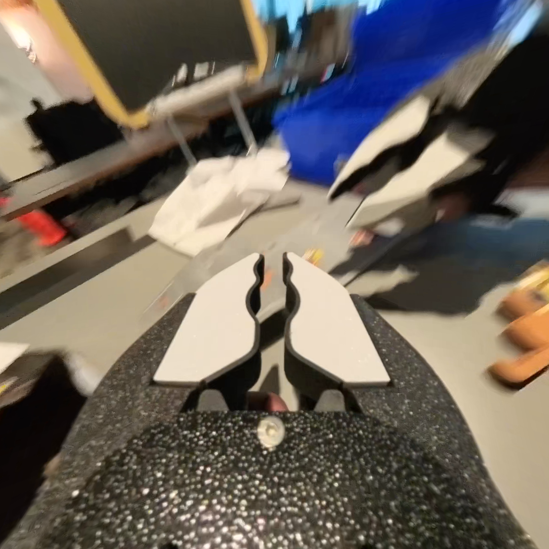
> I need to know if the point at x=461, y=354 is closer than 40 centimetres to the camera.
Yep.
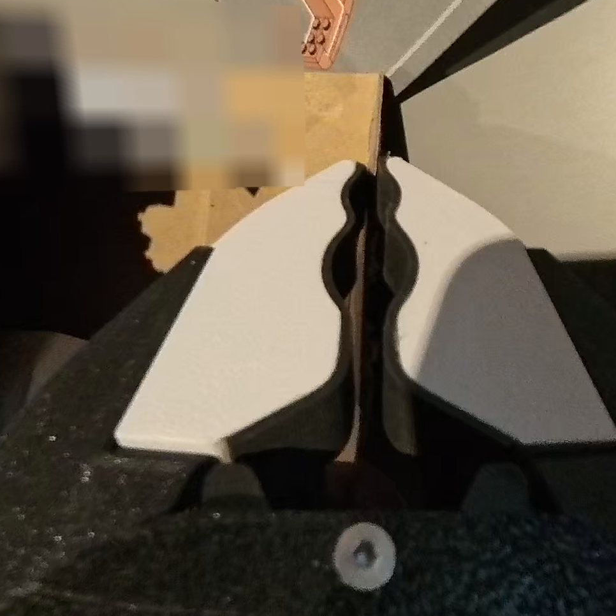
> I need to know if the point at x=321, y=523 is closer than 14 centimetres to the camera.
Yep.
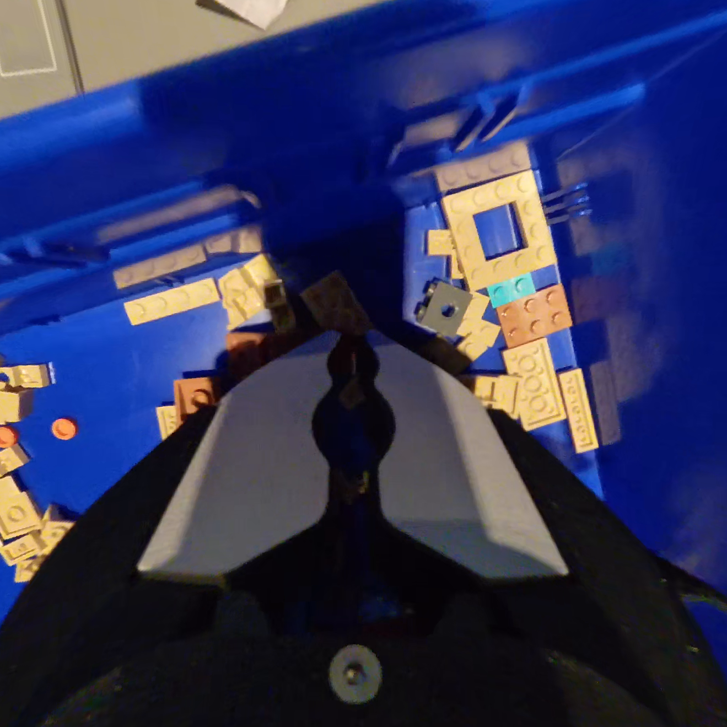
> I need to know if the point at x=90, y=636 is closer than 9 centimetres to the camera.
Yep.
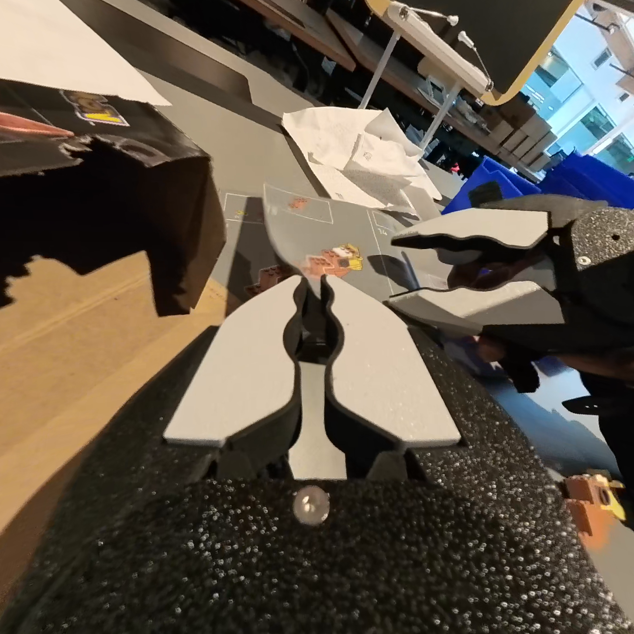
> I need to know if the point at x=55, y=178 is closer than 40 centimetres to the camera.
Yep.
